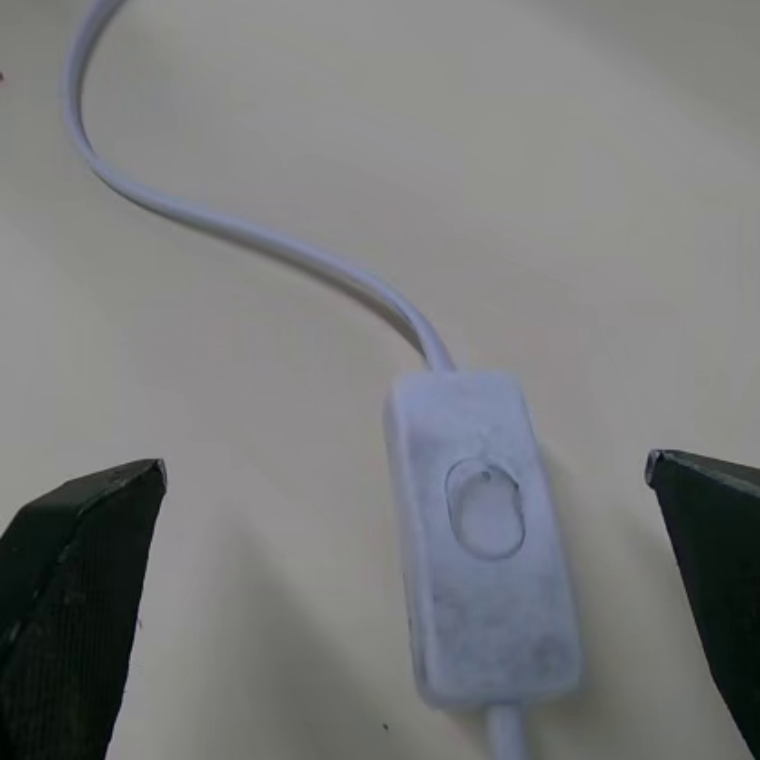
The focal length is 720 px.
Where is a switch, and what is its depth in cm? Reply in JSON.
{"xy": [483, 534], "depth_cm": 11.3}
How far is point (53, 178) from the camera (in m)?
0.189
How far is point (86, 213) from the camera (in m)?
0.183
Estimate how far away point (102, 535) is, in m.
0.078
